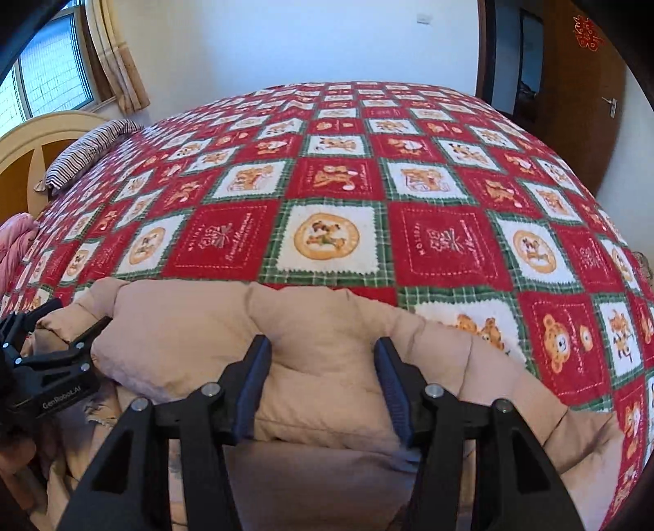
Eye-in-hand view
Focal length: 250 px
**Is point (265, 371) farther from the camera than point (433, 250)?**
no

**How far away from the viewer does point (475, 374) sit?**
0.096 meters

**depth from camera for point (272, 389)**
0.096 meters

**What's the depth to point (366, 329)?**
0.117 meters

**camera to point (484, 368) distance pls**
0.097 meters

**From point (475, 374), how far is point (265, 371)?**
0.097 meters

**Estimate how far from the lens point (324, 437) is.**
0.083 meters

